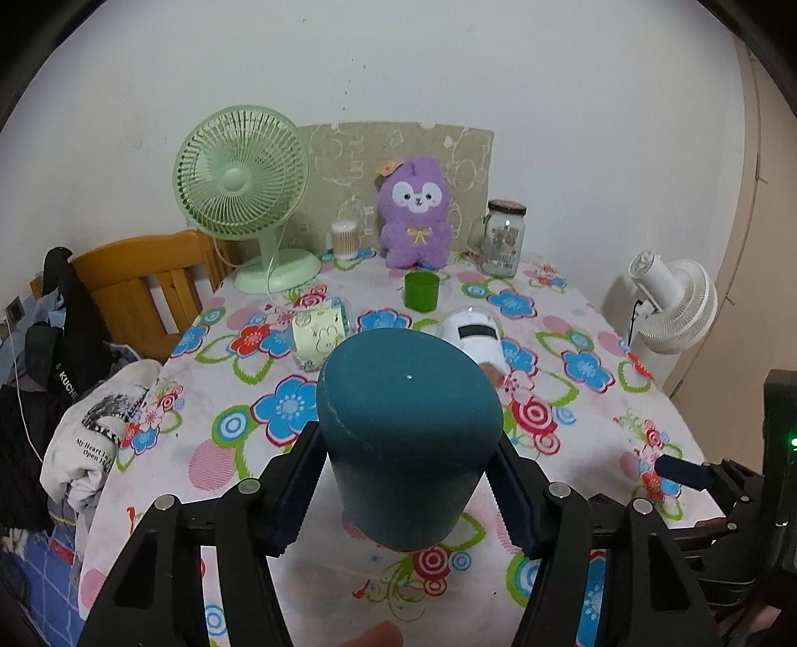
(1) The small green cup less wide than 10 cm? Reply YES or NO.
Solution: YES
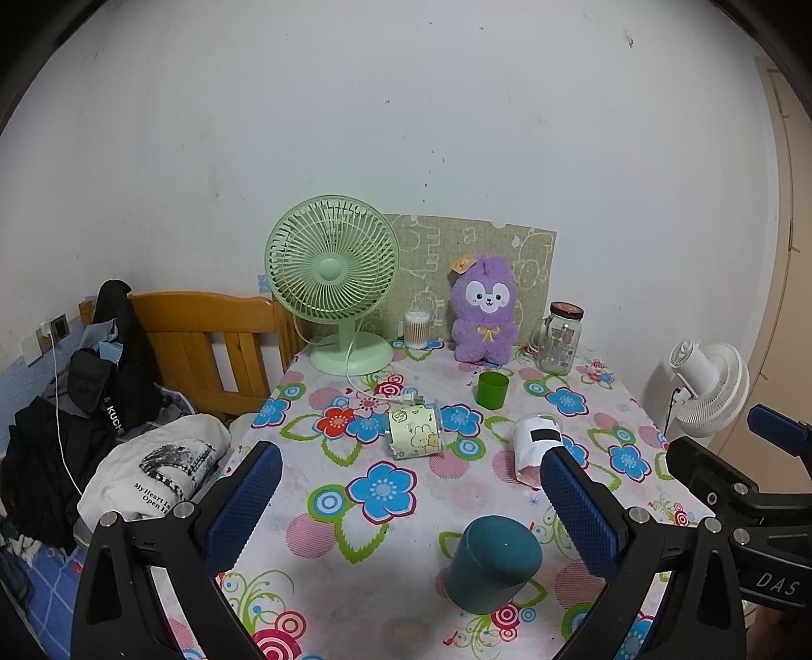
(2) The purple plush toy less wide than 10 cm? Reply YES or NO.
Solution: NO
